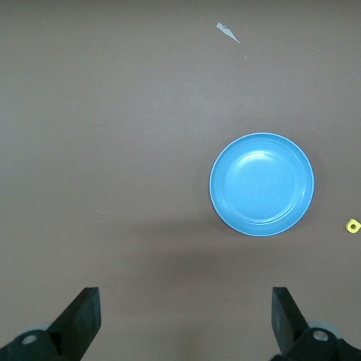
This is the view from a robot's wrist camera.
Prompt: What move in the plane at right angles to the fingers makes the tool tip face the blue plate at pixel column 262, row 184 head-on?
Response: right: 12.0 cm / up: 2.5 cm

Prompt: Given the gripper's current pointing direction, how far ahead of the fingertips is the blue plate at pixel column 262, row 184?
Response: about 40.7 cm

